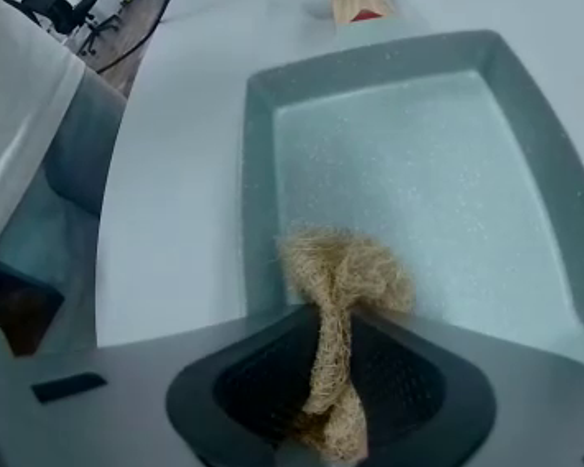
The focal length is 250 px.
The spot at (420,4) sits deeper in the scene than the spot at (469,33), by 41 mm.
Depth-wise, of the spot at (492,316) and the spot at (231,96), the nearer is the spot at (492,316).
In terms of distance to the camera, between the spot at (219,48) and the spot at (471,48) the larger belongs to the spot at (219,48).
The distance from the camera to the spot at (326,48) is 149 mm.
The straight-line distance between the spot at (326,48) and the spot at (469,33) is 99 mm.
